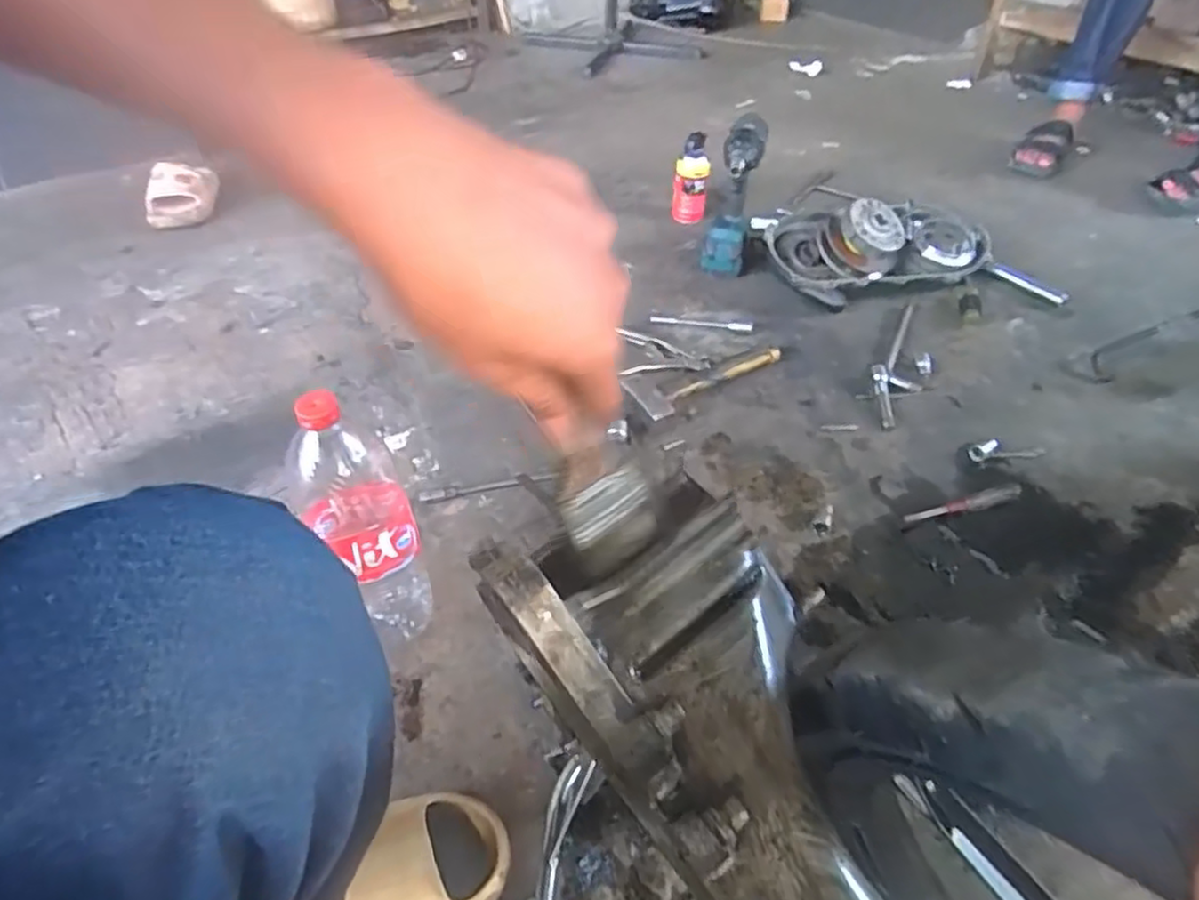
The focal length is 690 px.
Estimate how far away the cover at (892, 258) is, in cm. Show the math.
Edge pixels: (776, 270), (980, 226)
Actual span across the line of sight: about 37.6 cm
Apparent span = sqrt((980 - 776)^2 + (270 - 226)^2) = 209 px
Depth = focal length * actual span / apparent span = 690 * 37.6 / 209 = 124.1 cm
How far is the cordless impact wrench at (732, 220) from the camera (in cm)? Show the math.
Edge pixels: (749, 112), (719, 275)
Actual span across the line of sight: about 30.1 cm
Apparent span = sqrt((749 - 719)^2 + (275 - 112)^2) = 166 px
Depth = focal length * actual span / apparent span = 690 * 30.1 / 166 = 125.1 cm
